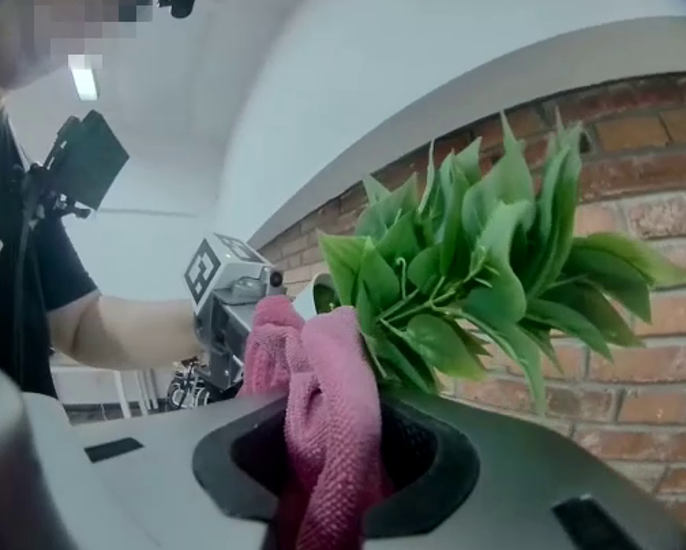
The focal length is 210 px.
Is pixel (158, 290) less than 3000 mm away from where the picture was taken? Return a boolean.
true

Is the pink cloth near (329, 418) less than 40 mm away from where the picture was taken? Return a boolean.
false

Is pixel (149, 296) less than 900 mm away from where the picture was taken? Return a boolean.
false

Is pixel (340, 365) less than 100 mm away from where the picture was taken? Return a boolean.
true

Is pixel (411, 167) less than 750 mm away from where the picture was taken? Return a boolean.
true

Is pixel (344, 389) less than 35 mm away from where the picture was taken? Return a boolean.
false

